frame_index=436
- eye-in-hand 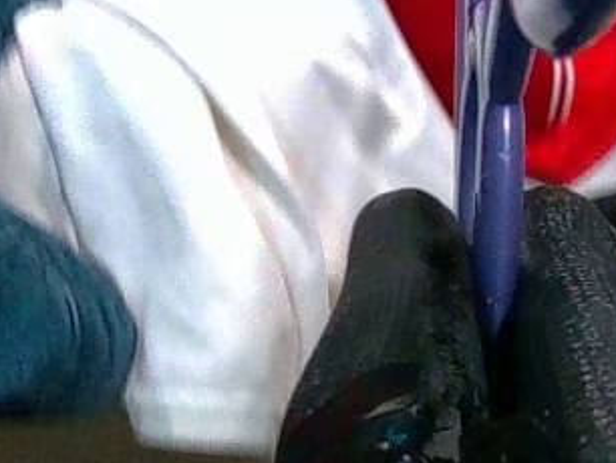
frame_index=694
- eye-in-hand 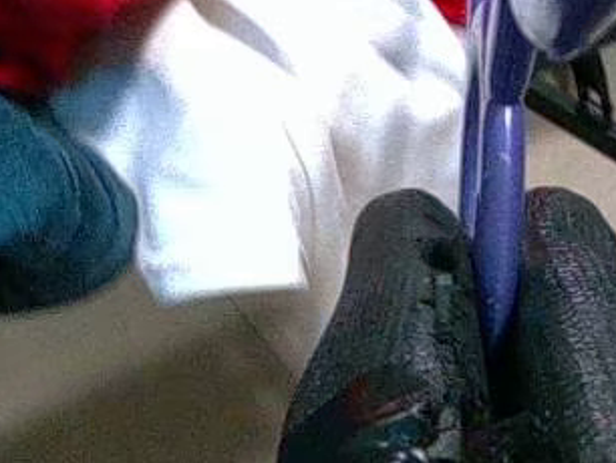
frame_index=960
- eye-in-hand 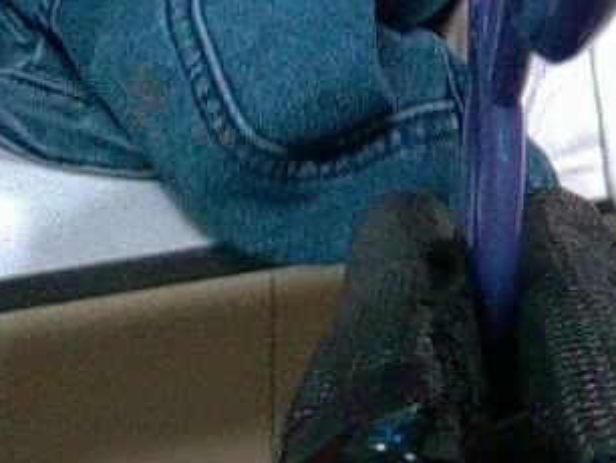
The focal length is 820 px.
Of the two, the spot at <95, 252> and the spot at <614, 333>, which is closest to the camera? The spot at <614, 333>
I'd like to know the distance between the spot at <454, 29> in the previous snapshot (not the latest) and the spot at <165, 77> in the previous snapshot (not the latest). Around 5.8in
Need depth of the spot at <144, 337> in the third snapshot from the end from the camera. Around 10.1in
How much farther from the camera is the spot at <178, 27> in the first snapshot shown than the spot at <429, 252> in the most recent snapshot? 8.2in
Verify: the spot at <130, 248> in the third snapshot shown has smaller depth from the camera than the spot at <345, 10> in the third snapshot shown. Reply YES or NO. NO
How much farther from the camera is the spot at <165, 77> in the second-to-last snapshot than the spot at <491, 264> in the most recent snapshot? 6.6in
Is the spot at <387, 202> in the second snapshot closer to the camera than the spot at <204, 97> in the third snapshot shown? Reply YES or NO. YES
